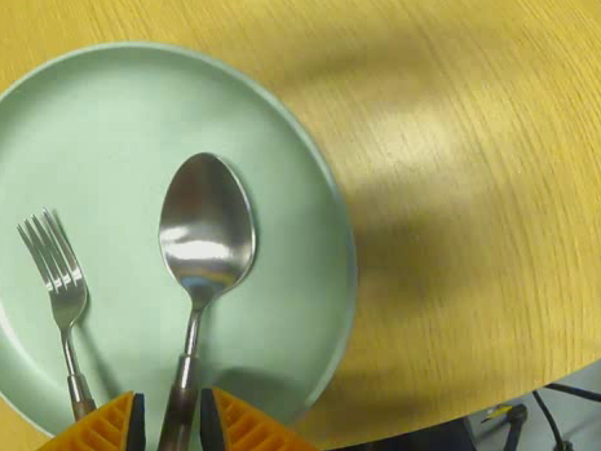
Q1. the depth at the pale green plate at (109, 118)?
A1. Approx. 0.16 m.

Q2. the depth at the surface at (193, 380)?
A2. Approx. 0.15 m.

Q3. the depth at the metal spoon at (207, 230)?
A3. Approx. 0.16 m.

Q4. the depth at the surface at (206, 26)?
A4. Approx. 0.17 m.

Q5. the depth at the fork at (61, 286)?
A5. Approx. 0.17 m.

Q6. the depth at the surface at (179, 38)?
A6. Approx. 0.17 m.

